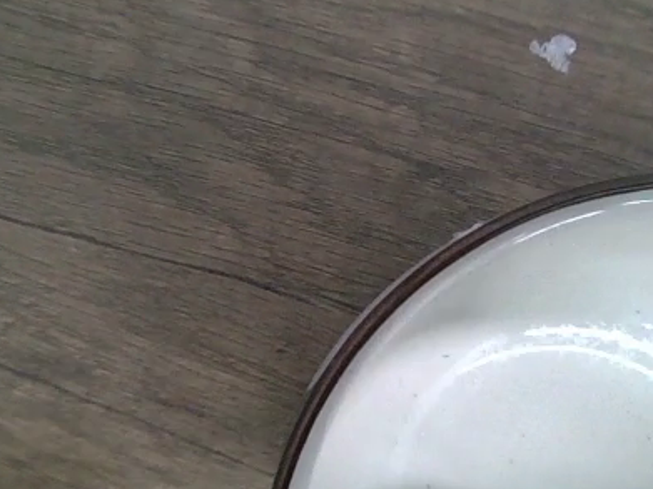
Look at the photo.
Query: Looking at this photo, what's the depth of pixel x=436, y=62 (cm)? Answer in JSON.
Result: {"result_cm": 14.8}
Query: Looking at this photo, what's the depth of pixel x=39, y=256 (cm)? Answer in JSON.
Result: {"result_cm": 14.5}
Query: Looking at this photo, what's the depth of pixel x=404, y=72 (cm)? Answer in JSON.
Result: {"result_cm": 14.8}
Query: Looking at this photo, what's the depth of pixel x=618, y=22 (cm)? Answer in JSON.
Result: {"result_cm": 14.8}
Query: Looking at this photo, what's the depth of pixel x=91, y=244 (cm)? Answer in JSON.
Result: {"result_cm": 14.5}
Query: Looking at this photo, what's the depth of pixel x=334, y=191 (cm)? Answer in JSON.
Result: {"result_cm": 14.6}
